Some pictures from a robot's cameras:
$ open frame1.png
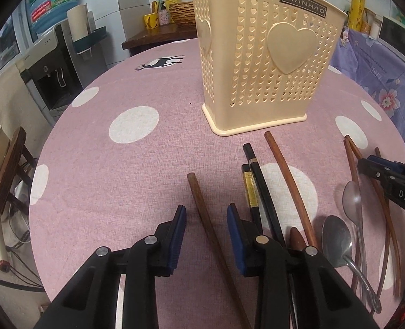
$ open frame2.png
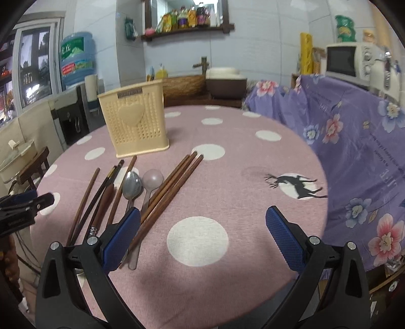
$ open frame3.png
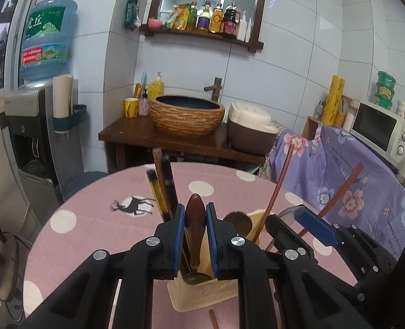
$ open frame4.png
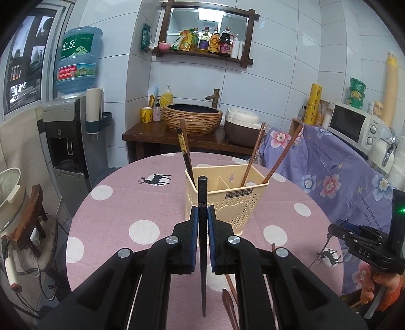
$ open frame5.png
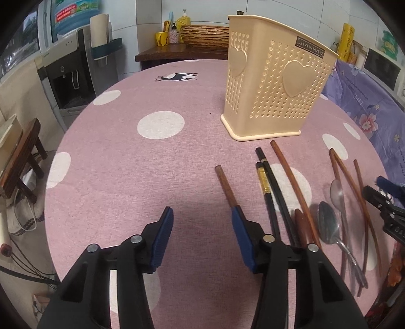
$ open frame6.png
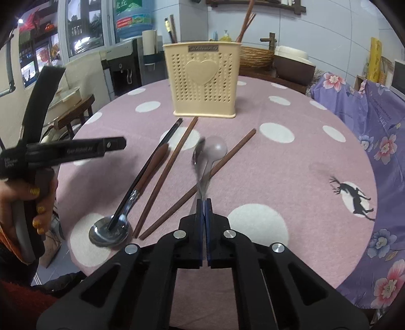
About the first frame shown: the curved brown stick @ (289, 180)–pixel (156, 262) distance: 0.126 meters.
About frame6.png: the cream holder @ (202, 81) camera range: 0.261 meters.
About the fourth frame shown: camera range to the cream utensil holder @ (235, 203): 0.259 meters.
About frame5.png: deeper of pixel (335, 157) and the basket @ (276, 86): Pixel (335, 157).
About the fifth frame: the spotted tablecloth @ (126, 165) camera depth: 0.167 meters.
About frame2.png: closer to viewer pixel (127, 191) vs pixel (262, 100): Pixel (127, 191).
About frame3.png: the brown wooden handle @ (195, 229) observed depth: 0.114 meters.
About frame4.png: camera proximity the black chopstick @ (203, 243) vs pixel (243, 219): The black chopstick @ (203, 243).
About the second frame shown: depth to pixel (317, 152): 0.655 meters.
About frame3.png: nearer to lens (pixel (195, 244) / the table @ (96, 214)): Pixel (195, 244).
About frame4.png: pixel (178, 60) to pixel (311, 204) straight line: 1.245 meters.
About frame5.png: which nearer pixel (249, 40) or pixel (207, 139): Pixel (249, 40).
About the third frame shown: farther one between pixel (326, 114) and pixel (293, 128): Pixel (293, 128).
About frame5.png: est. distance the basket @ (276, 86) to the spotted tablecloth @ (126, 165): 0.191 meters.
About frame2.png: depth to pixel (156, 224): 0.182 meters.
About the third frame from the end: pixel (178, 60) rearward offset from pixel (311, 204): 0.502 meters.
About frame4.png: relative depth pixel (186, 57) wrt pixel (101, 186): 0.557 meters.
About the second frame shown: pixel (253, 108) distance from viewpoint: 0.774 meters.
